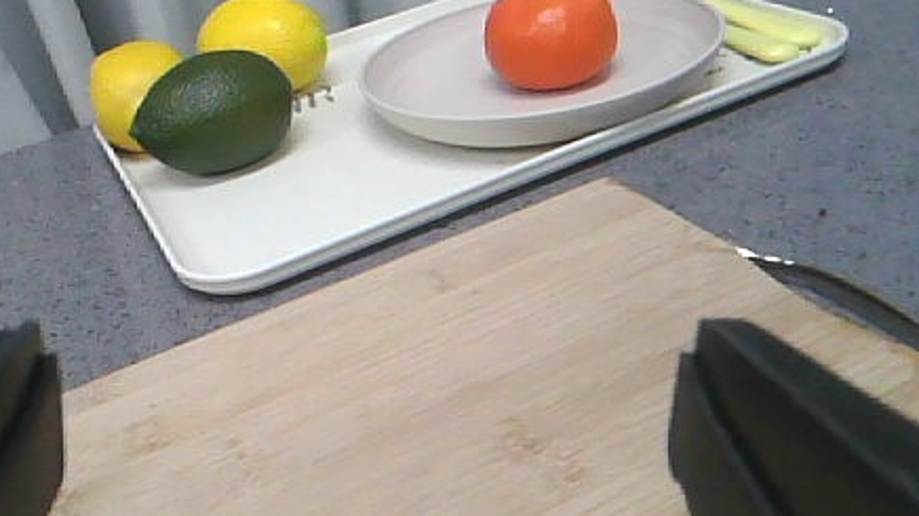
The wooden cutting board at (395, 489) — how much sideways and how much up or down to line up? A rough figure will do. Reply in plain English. 0.01 meters right and 0.13 meters down to line up with the wooden cutting board at (395, 489).
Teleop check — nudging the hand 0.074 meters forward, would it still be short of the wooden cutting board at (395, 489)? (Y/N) Y
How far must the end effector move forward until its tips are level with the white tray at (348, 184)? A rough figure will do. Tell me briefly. That'd be 0.39 meters.
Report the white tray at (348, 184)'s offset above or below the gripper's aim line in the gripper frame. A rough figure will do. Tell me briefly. The gripper should go 0.13 meters down.
